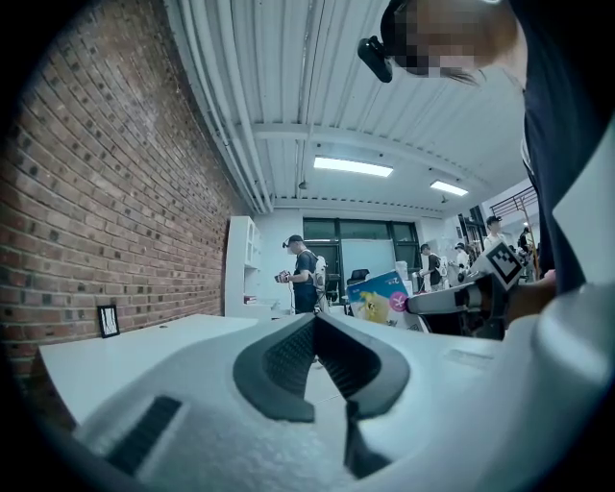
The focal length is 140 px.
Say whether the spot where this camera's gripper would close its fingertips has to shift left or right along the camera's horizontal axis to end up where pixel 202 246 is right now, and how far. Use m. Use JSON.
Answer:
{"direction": "left", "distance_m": 1.123}

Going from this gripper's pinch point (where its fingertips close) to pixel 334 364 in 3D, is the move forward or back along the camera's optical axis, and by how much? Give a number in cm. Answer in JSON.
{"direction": "back", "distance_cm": 3.3}

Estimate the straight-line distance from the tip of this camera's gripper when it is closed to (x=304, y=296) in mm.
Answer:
1727

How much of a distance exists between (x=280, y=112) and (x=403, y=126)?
5.410ft

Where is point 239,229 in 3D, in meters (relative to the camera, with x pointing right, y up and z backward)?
(-0.973, 0.184, -1.824)

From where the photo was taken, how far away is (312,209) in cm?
340.3

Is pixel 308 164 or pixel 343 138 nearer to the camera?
pixel 343 138

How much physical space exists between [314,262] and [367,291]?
1.690m

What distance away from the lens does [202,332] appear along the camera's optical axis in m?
0.684

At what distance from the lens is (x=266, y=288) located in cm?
278.0

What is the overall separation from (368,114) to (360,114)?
9.8 centimetres

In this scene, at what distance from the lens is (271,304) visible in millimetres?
1716

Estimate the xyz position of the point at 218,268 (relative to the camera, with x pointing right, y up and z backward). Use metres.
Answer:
(-1.150, -0.318, -1.589)

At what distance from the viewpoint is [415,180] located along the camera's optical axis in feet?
8.509

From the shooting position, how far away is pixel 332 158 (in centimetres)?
171.2

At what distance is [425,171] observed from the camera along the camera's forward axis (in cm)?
229.0

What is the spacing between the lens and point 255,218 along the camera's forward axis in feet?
10.354

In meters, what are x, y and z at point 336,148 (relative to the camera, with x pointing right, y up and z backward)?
(0.373, 1.441, -1.969)

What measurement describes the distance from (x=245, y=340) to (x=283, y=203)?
3461 millimetres

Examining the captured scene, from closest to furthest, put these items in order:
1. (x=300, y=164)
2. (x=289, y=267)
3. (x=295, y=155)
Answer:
(x=295, y=155)
(x=300, y=164)
(x=289, y=267)

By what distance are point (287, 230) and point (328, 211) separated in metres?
1.104

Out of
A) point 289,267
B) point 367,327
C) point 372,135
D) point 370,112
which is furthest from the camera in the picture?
point 289,267

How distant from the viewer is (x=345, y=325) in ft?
0.281

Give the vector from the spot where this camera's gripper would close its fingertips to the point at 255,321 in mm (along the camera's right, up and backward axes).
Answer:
(-473, -589, -943)

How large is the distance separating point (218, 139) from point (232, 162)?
1.342 ft

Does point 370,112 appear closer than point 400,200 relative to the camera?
Yes
